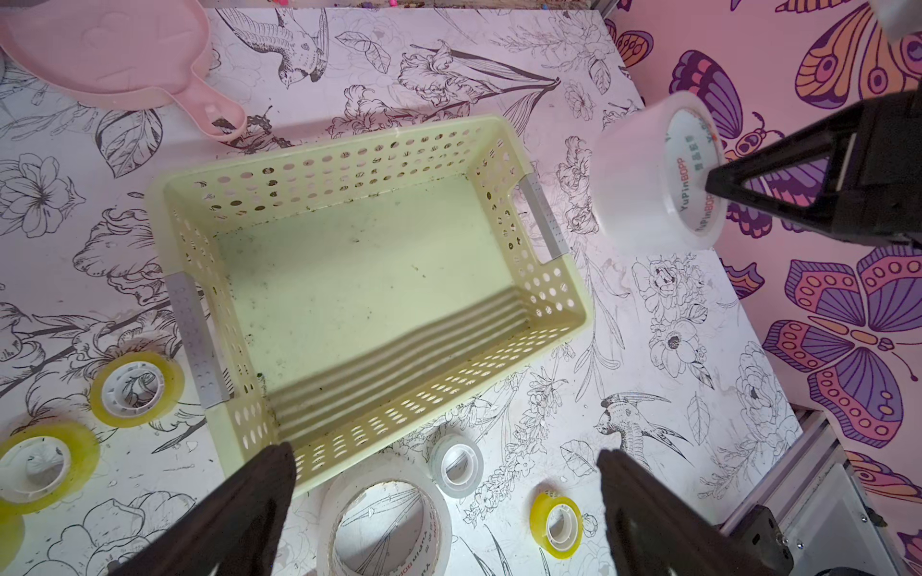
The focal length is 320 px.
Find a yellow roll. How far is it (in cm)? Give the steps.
Location: (555, 514)
Opposite edges: (530, 514), (581, 536)
Size in pixels = sqrt((581 - 530)^2 + (536 - 514)^2) = 56 px
Physical size ≈ 5.4 cm
Distance = focal length * physical size / size in pixels = 320 * 5.4 / 56 = 30.9 cm
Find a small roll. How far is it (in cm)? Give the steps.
Location: (456, 462)
Opposite edges: (430, 458), (482, 474)
Size in pixels = sqrt((482 - 430)^2 + (474 - 458)^2) = 54 px
Physical size ≈ 4.9 cm
Distance = focal length * physical size / size in pixels = 320 * 4.9 / 54 = 29.0 cm
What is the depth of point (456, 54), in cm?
42.3
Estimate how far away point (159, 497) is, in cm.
23.3
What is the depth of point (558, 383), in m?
0.36
